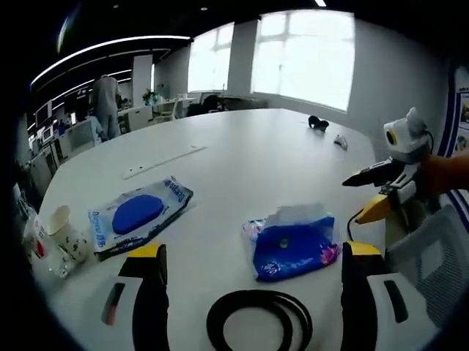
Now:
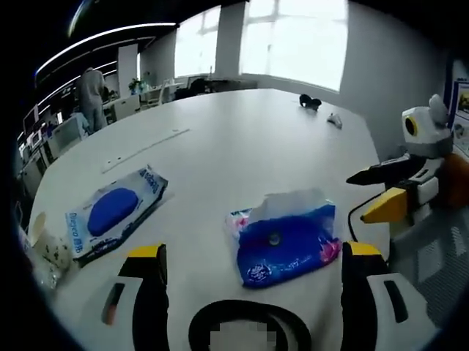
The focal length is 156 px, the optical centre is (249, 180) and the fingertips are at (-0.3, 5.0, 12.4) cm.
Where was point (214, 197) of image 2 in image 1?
[232, 208]
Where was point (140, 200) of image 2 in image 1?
[166, 207]
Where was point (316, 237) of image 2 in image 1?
[318, 243]
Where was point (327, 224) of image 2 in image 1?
[328, 233]
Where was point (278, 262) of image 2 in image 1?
[286, 261]
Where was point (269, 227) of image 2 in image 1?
[280, 232]
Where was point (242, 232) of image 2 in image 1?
[260, 233]
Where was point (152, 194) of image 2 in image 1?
[178, 202]
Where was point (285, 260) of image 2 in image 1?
[292, 260]
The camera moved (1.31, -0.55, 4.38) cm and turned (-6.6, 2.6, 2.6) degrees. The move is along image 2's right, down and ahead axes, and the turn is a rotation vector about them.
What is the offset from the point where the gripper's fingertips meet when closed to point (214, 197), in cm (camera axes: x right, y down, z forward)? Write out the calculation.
In image 1: (232, 208)
Lens distortion: too large to triangulate
Estimated depth ≈ 23.3 cm
Right of the camera ≈ -5.4 cm
Down from the camera ≈ 2.7 cm
Offset = (right, down, depth) - fingertips = (-5.4, 2.7, 23.3) - (-0.3, 5.0, 12.4) = (-5.1, -2.3, 10.9) cm
Between the fingers? no
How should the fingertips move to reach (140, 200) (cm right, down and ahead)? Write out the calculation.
In image 1: (166, 207)
Lens distortion: too large to triangulate
Estimated depth ≈ 19.9 cm
Right of the camera ≈ -17.3 cm
Down from the camera ≈ 3.2 cm
Offset = (right, down, depth) - fingertips = (-17.3, 3.2, 19.9) - (-0.3, 5.0, 12.4) = (-17.0, -1.8, 7.5) cm
Between the fingers? no
